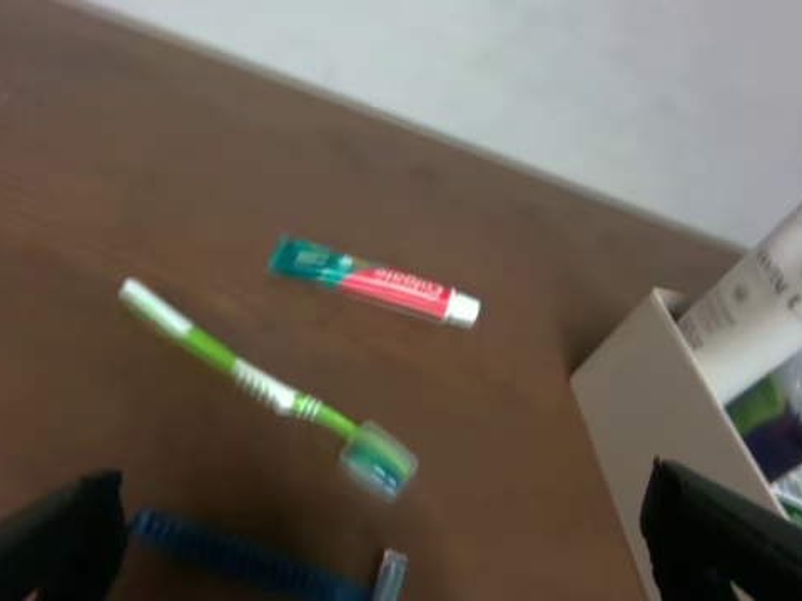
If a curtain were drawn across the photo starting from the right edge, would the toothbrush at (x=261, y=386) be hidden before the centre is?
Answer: no
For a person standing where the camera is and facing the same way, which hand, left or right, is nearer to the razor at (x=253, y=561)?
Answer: left
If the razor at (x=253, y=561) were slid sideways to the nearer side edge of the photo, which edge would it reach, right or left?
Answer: left
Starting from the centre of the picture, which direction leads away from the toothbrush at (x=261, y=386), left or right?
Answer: right
